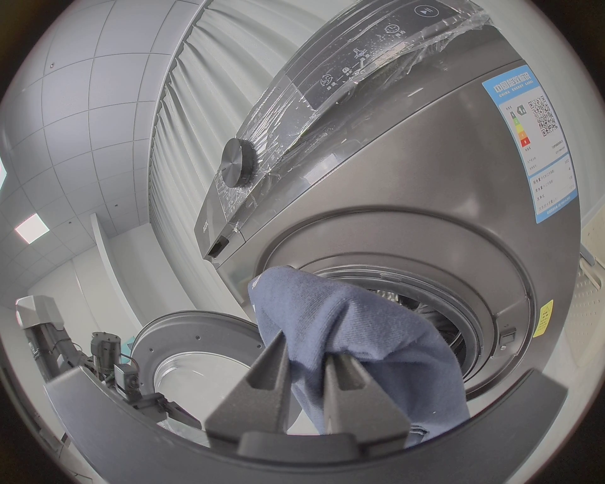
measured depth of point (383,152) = 10.4cm
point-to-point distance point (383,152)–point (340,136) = 3.6cm
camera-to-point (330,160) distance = 12.8cm
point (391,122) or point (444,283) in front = point (391,122)
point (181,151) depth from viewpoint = 118.8cm
